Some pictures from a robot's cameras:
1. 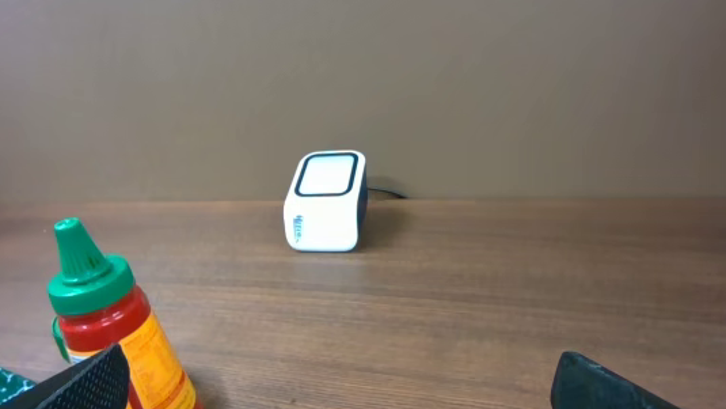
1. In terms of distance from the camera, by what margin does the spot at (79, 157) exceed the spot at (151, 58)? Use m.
0.109 meters
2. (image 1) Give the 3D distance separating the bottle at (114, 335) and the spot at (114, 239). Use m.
0.466 meters
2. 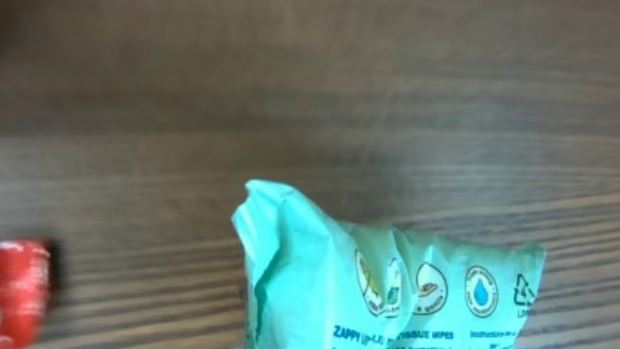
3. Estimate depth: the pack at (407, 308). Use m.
0.093 meters
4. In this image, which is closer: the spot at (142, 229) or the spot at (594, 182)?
the spot at (142, 229)
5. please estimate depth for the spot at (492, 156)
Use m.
0.189 meters
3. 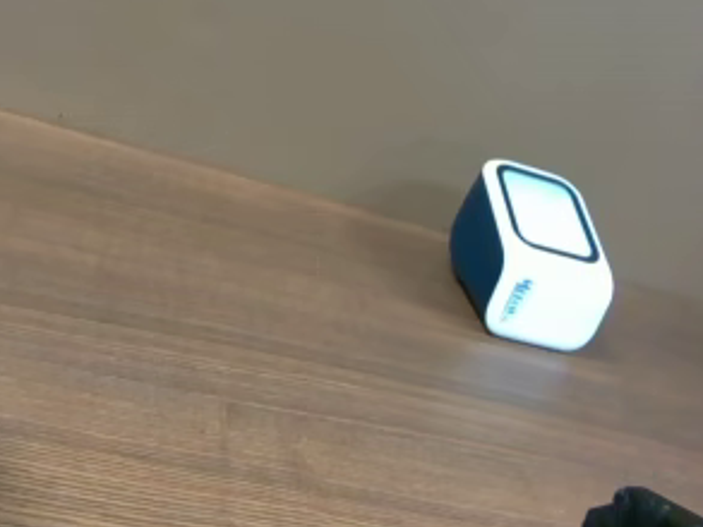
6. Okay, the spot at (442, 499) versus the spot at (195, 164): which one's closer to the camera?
the spot at (442, 499)
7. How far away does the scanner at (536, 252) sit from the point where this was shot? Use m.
0.555 meters
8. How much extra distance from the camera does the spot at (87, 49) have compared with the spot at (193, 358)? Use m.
0.152 meters
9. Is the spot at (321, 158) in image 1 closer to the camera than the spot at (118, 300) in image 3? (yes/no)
no
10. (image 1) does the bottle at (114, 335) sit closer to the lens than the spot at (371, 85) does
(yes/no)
yes
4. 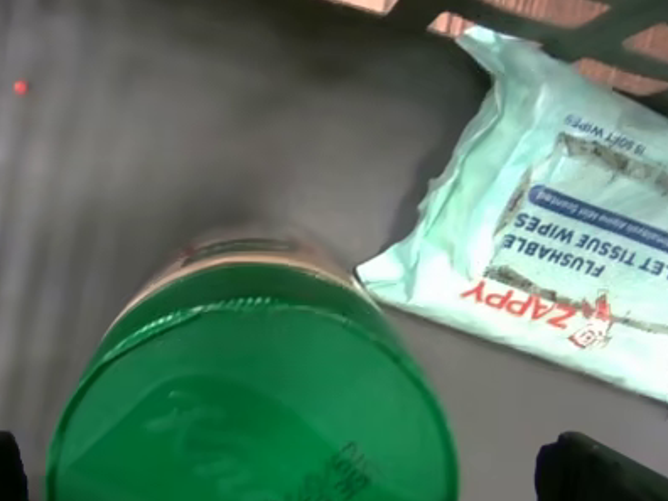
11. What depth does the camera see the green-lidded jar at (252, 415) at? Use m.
0.069 meters
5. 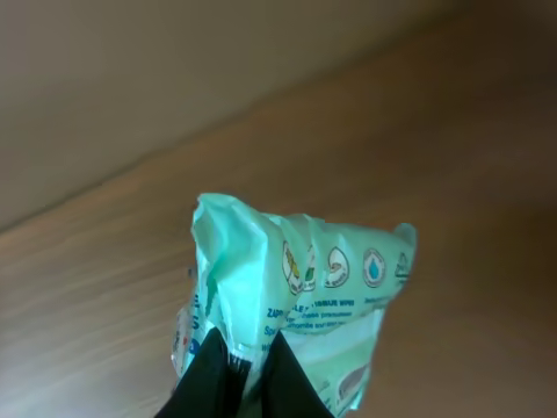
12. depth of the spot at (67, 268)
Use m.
0.345 meters
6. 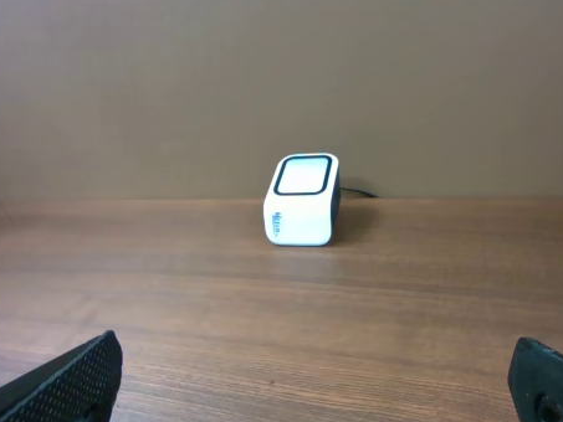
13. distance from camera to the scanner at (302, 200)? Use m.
0.511 meters
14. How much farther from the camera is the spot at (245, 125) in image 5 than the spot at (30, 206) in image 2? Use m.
0.237 meters
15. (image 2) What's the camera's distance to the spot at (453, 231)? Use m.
0.185 meters
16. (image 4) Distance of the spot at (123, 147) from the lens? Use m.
0.149 meters
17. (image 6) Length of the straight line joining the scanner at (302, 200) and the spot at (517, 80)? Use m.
0.318 meters
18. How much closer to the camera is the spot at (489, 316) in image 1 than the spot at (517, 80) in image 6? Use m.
0.102 meters
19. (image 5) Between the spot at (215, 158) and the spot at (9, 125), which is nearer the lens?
the spot at (9, 125)
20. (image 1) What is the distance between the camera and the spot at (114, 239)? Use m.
0.618 meters
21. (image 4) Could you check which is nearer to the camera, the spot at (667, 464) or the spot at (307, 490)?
the spot at (307, 490)
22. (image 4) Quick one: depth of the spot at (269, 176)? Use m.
0.156 meters
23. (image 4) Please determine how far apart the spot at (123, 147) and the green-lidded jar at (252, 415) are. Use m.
0.106 meters
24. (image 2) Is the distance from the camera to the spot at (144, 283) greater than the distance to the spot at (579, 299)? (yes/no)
no
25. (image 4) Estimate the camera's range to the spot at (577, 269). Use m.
0.145 meters
